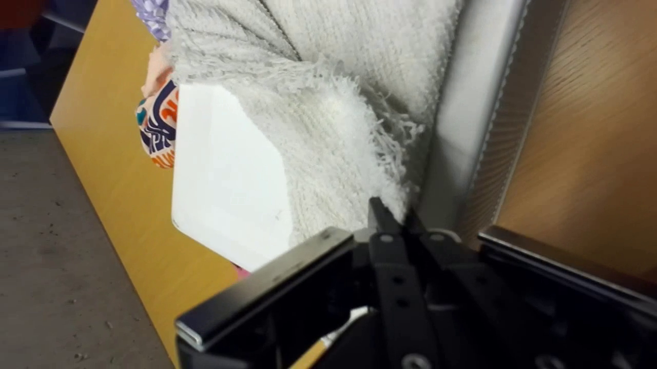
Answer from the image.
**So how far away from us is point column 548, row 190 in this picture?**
Roughly 13.4 in from the viewpoint.

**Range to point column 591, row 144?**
12.6 in, roughly.

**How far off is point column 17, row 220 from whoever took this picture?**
Roughly 27.2 in from the viewpoint.

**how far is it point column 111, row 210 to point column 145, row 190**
Roughly 5.3 in in a straight line.

